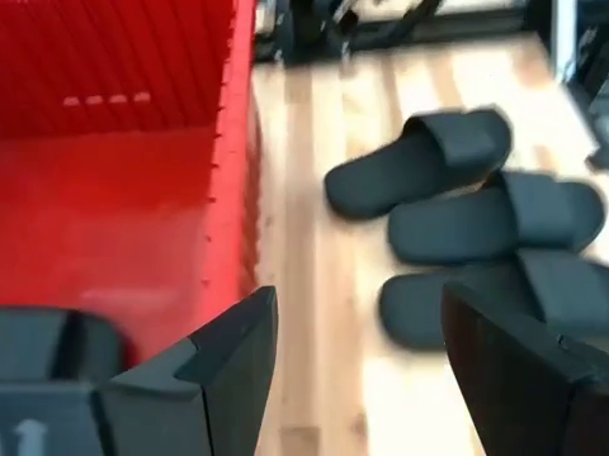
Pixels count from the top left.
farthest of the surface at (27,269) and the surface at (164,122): The surface at (164,122)
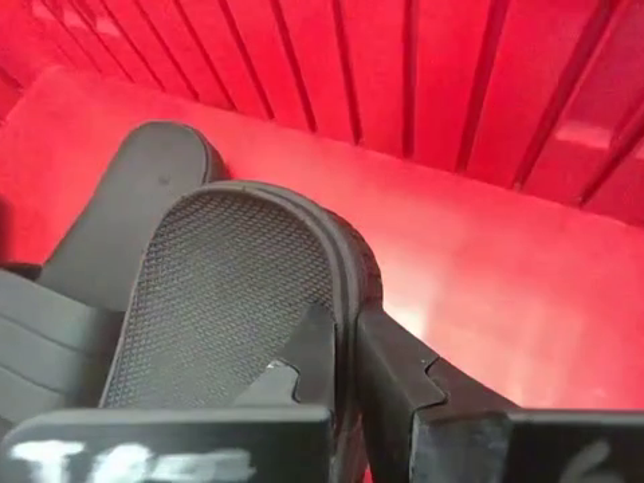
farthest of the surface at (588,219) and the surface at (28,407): The surface at (588,219)
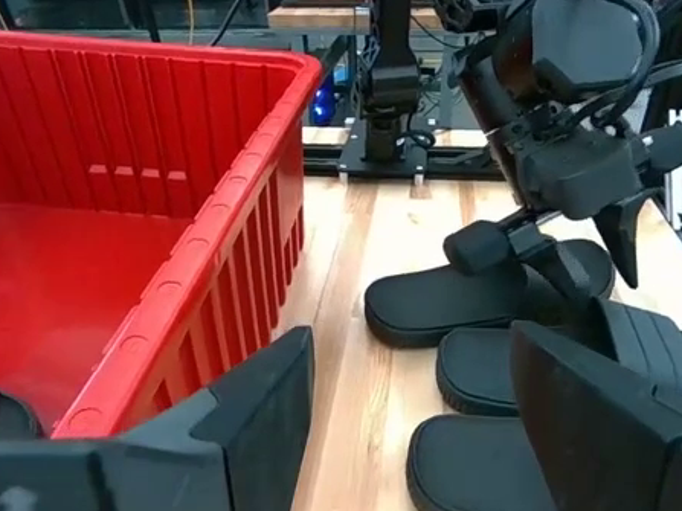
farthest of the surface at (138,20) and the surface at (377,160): The surface at (138,20)
